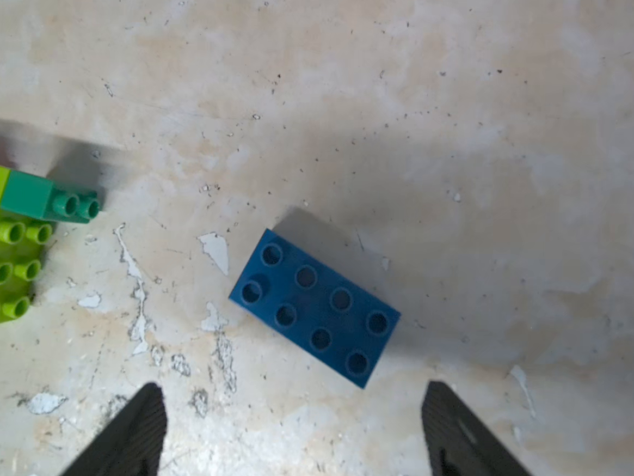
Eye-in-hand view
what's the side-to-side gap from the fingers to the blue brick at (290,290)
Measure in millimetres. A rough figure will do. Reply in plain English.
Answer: Maybe 2 millimetres right.
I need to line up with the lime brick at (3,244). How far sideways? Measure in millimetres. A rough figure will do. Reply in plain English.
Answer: Something like 120 millimetres left.
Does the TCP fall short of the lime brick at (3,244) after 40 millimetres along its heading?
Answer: yes
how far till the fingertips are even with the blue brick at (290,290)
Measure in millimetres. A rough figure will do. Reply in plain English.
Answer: Around 54 millimetres forward.
